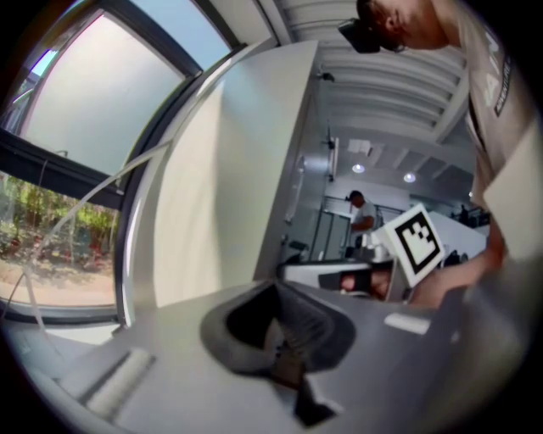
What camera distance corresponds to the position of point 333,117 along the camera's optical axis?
4.627ft

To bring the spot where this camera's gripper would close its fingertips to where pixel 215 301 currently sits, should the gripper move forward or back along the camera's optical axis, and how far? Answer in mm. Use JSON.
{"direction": "back", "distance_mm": 52}

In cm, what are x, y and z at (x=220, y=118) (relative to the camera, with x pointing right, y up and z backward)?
(-11.1, 20.8, -21.6)

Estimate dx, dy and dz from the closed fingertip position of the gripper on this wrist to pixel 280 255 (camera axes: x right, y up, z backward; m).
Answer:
(0.002, 0.003, -0.055)

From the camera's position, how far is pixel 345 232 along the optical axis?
35.32 inches

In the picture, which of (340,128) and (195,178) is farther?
(340,128)

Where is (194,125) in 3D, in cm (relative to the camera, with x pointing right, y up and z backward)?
(-20.8, 24.6, -26.3)

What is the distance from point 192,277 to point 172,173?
235mm

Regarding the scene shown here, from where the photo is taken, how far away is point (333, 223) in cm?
90.8

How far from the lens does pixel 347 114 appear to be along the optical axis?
133.0cm

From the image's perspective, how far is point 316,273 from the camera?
123 mm

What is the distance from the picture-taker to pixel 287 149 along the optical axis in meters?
0.14

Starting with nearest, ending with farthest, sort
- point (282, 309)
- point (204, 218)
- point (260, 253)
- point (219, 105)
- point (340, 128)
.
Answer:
point (282, 309) < point (260, 253) < point (204, 218) < point (219, 105) < point (340, 128)

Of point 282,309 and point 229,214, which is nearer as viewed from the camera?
point 282,309

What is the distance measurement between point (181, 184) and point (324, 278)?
0.27 meters

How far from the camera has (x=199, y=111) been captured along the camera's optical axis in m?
0.28

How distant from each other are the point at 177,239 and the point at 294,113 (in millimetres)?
258

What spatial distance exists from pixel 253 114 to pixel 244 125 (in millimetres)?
26

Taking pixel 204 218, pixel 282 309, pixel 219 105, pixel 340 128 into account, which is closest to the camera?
pixel 282 309

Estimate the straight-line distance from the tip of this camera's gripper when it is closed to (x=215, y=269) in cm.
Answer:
8.0

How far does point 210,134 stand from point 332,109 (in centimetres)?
199.2

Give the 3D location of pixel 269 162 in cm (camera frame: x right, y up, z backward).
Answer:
(-0.4, 6.4, -14.0)

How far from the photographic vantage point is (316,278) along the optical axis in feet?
0.40

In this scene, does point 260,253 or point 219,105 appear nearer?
point 260,253

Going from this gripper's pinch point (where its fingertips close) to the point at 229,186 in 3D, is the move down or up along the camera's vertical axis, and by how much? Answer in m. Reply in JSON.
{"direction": "up", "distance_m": 0.093}

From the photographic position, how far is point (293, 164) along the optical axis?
6.14 inches

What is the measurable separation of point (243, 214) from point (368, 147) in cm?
560.1
